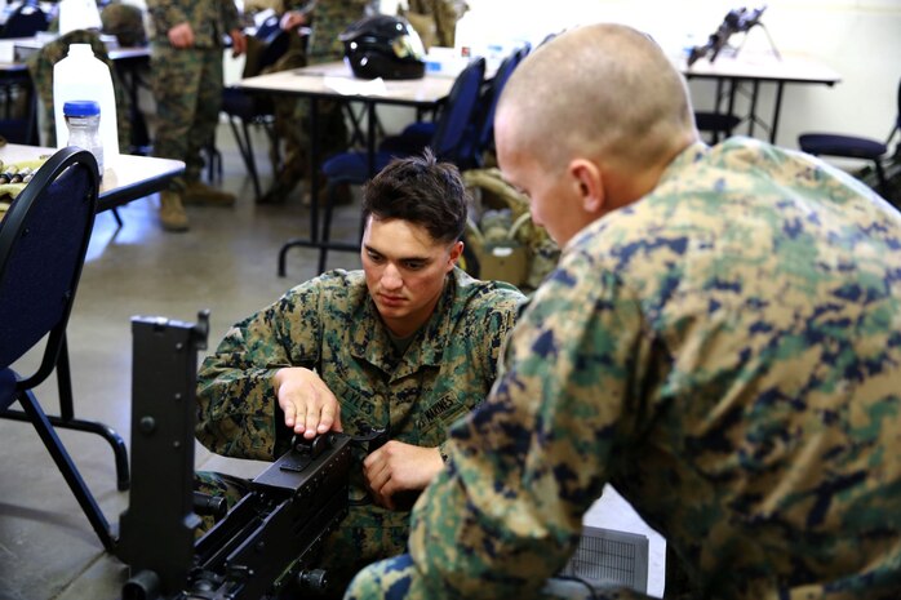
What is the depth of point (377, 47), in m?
4.605
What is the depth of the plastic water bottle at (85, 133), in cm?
232.8
